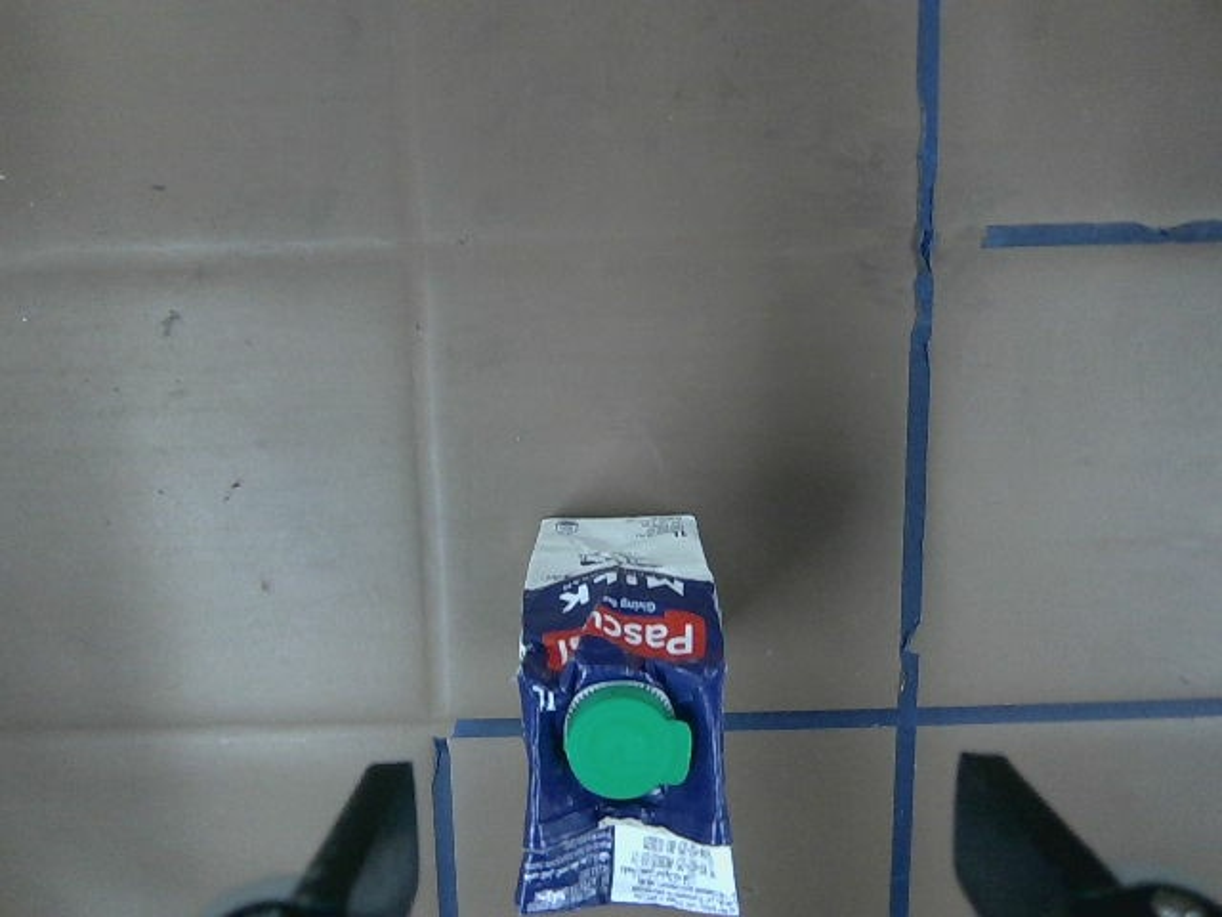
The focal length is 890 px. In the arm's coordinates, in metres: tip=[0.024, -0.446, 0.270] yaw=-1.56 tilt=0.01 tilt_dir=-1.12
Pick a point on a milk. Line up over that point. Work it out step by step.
Milk: at (621, 747)
Going straight down, the gripper lands at: (653, 606)
Error right in the image ≈ -0.011 m
Error up in the image ≈ -0.030 m
Image right, in the arm's axes = (cos(yaw), sin(yaw)) = (cos(-1.56), sin(-1.56)) = (0.011, -1.000)
Image up, in the arm's axes = (-sin(yaw), cos(yaw)) = (1.000, 0.011)
Move = error right · image right + error up · image up = -0.011 · (0.011, -1.000) + (-0.030) · (1.000, 0.011) = (-0.030, 0.011) m
Goal = tip + move = (0.024, -0.446) + (-0.030, 0.011) = (-0.006, -0.435) m
Length of the move = √((-0.030)² + 0.011²) = 0.032 m
Lined up before the move (within 0.02 m)? 0.032 ≥ 0.02, so no
